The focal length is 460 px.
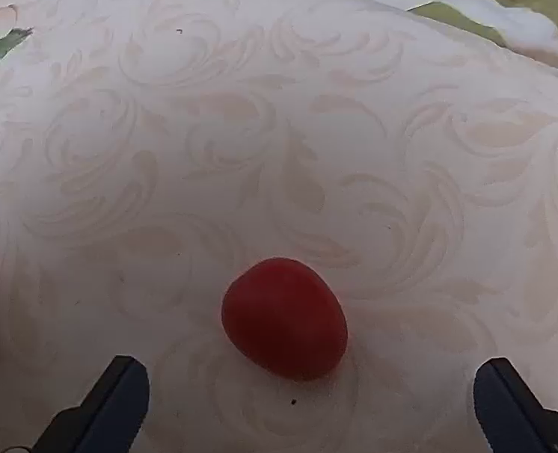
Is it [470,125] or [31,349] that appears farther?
[470,125]

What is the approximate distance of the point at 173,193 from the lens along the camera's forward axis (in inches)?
6.37

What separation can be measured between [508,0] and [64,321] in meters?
0.47

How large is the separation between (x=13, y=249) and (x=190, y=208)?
2.99 inches

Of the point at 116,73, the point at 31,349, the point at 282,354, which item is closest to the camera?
the point at 282,354

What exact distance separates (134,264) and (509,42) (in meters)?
0.38

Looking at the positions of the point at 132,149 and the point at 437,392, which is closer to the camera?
the point at 437,392

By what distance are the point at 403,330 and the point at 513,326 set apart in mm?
35

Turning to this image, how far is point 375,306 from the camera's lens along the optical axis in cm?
13.5

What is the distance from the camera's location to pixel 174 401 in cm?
12.8

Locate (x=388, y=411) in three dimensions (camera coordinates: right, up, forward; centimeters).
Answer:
(3.1, -5.2, 12.0)

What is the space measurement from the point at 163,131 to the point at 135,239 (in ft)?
0.15

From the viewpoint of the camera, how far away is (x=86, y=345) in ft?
0.46

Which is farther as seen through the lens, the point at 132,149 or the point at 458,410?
the point at 132,149

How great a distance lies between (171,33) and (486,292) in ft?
0.59

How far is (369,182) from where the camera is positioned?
0.15 metres

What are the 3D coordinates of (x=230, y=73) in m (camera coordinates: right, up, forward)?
(-0.021, 0.064, 0.186)

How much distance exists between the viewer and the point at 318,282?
0.392 ft

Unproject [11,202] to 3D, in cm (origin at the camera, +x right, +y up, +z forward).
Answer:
(-11.3, 1.1, 17.0)

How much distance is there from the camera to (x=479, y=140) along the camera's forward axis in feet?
0.52

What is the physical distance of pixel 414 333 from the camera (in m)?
0.13

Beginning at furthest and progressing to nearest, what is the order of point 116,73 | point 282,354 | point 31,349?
point 116,73 → point 31,349 → point 282,354

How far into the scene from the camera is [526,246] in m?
0.14
